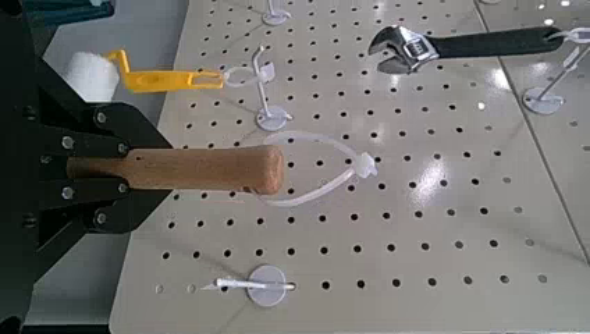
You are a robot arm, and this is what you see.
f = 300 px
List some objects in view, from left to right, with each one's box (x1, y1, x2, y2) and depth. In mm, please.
white pegboard hook: [202, 264, 296, 308], 249 mm
white pegboard hook: [252, 46, 292, 131], 330 mm
white pegboard hook: [263, 0, 291, 26], 412 mm
white pegboard hook: [522, 45, 590, 114], 309 mm

